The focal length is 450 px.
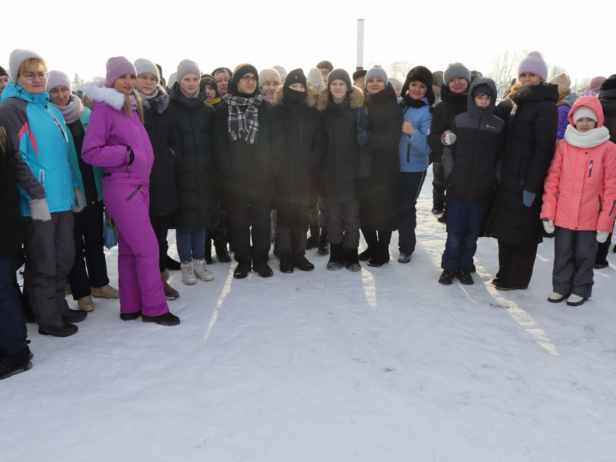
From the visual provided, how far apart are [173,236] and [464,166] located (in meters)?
4.07

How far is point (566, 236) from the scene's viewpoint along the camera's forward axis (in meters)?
4.08

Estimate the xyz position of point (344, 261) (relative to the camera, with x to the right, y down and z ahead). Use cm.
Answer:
(41, 34, 510)

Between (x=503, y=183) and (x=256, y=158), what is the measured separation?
2369 mm

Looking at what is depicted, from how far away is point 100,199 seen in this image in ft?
12.8

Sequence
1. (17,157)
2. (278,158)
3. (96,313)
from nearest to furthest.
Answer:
(17,157), (96,313), (278,158)

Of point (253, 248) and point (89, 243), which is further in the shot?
point (253, 248)

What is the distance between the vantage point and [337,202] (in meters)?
4.80

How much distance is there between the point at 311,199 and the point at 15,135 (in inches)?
107

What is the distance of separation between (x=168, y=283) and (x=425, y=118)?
322 cm

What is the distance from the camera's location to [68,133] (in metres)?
3.55

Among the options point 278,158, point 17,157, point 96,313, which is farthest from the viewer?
point 278,158

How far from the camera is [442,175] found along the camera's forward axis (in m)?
7.11

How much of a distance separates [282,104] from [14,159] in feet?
8.04

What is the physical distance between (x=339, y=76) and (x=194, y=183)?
70.9 inches

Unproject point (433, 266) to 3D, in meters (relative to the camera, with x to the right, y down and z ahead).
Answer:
(1.41, 0.40, 5.09)

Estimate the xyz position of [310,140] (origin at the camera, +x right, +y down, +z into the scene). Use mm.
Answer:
(22, -922, 4618)

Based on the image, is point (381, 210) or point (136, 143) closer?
point (136, 143)

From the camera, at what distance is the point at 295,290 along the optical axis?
14.4 feet

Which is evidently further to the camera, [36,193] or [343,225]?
[343,225]

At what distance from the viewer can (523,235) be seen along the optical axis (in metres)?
4.22

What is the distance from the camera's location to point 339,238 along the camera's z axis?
16.3 feet

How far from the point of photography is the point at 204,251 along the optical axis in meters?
4.79
